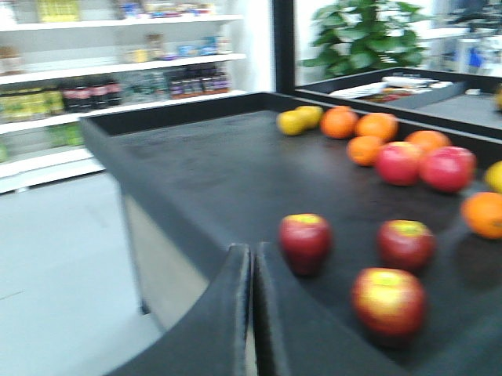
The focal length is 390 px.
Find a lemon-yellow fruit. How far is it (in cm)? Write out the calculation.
Location: (292, 124)
Edges: (277, 122), (305, 122)
Size in the image = 305 − 277 = 28 px
True size ≈ 8.6 cm
Depth = focal length × true size / size in the image = 390 × 8.6 / 28 = 119.8 cm
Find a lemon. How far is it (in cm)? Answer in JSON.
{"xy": [494, 172], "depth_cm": 73.6}
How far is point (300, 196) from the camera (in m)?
0.803
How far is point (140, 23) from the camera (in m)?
2.813
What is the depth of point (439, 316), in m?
0.478
